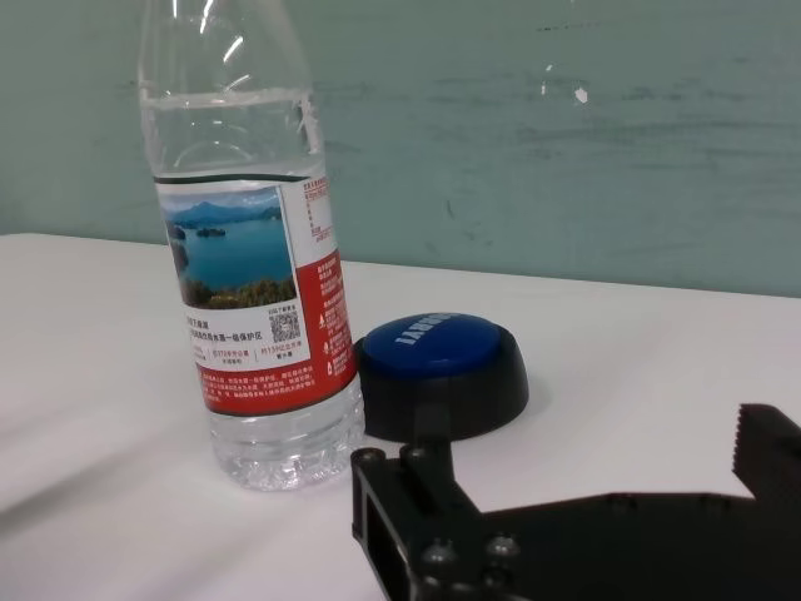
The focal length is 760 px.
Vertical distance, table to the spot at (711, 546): 9.5 centimeters
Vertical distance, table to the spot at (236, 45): 16.9 centimeters
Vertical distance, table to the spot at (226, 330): 7.3 centimeters
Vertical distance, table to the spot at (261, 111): 14.8 centimeters
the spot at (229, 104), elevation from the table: 15.1 centimeters
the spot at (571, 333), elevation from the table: 0.0 centimeters
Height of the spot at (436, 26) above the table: 17.7 centimeters
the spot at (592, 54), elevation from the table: 14.9 centimeters
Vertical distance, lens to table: 16.1 centimeters
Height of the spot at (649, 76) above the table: 13.3 centimeters
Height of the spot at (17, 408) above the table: 0.0 centimeters
